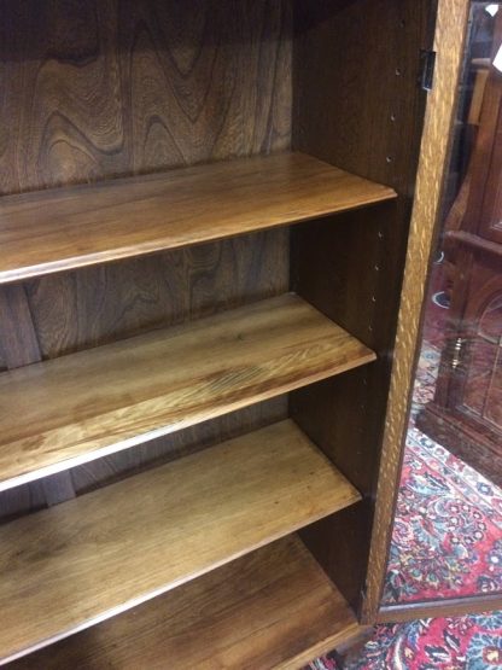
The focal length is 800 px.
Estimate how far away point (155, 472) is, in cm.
170.7
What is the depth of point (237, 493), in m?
1.670
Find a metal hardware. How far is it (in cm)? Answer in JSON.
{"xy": [427, 69], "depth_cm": 120.7}
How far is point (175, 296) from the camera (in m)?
1.556
